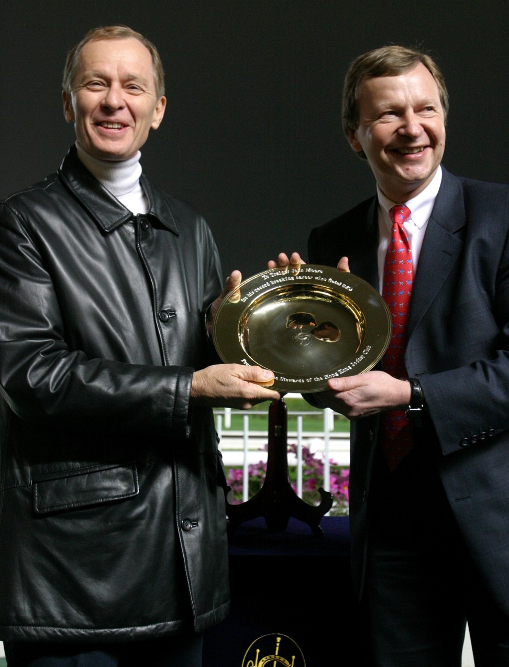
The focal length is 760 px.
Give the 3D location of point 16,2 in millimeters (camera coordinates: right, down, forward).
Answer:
(-1585, -2205, 5035)

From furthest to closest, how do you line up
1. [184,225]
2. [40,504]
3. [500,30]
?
[500,30], [184,225], [40,504]

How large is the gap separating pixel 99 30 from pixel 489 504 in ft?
4.34

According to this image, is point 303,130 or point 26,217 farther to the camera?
point 303,130

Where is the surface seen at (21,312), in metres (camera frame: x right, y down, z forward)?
(-0.46, -0.04, 1.49)

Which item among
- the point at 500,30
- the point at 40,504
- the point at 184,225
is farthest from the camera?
the point at 500,30

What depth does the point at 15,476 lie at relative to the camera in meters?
1.48

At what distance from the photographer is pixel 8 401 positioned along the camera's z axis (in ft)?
4.94

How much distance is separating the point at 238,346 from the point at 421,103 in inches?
29.1

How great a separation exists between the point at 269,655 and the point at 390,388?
3.42ft

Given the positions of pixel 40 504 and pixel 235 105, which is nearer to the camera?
pixel 40 504

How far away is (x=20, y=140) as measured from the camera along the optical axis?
201 inches

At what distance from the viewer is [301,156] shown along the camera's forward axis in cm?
528

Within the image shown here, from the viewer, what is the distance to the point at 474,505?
5.21 ft

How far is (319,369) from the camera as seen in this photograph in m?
1.59

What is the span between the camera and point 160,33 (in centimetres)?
508

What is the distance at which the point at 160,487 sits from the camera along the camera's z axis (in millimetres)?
1525

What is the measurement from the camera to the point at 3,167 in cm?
512

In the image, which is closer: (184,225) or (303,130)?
(184,225)

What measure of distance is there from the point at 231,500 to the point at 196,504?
3.92 ft

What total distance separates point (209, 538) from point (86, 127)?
0.91m

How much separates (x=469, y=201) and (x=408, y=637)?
3.30ft

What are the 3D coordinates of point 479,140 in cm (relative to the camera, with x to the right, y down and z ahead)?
(152, -131, 511)
